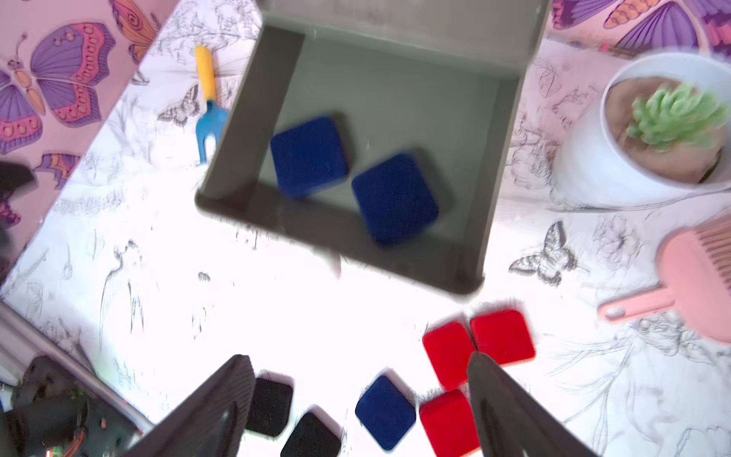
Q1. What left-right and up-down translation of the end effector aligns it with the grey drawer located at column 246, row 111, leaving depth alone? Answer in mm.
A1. left: 93 millimeters, up: 71 millimeters

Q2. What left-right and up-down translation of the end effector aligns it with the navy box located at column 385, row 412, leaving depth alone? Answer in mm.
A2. right: 29 millimeters, down: 229 millimeters

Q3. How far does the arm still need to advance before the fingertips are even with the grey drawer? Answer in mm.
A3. 158 millimeters

